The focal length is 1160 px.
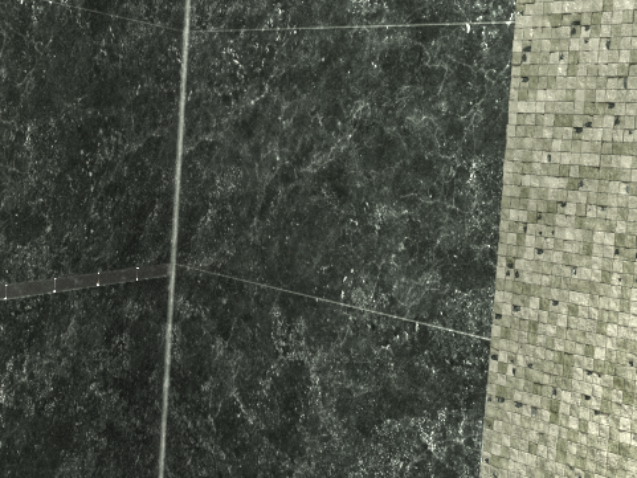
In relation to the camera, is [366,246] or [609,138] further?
[366,246]

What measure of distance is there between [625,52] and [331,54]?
28.7 inches

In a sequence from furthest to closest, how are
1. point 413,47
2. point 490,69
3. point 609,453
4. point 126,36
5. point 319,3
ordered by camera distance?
point 126,36
point 319,3
point 413,47
point 490,69
point 609,453

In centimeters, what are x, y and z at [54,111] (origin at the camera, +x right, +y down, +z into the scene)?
(-52, -25, 235)

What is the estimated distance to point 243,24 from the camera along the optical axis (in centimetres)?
258

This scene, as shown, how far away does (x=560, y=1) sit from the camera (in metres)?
1.88

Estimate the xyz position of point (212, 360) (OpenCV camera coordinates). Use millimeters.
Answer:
(-241, 280, 2682)

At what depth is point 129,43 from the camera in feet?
8.40

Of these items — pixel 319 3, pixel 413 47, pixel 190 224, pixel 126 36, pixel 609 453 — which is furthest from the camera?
pixel 190 224

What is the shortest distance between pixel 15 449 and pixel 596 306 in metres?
1.21

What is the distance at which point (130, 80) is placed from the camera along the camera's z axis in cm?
258

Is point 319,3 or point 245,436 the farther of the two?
point 245,436

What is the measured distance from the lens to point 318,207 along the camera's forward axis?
93.6 inches

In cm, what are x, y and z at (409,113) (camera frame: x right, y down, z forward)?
(17, -24, 217)

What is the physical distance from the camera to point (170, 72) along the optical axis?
2720 millimetres

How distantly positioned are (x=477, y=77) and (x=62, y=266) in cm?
96

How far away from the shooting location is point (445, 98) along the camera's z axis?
209 cm

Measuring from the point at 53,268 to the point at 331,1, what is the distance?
2.56 ft

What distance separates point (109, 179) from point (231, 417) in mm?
594

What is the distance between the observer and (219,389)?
105 inches

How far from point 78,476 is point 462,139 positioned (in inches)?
45.2

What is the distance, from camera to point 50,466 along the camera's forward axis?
2456mm

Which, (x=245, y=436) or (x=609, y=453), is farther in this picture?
(x=245, y=436)
